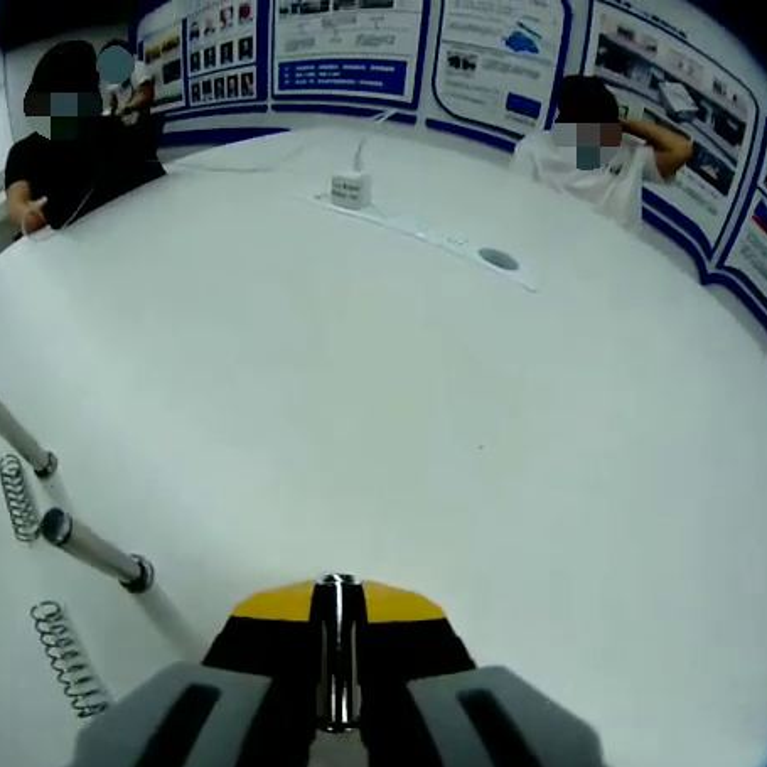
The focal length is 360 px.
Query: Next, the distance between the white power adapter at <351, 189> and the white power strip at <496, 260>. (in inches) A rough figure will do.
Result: 6
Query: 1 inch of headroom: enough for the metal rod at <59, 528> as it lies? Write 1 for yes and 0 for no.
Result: 0
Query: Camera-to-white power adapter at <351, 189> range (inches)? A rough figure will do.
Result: 12
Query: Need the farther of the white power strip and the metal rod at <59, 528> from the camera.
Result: white power strip
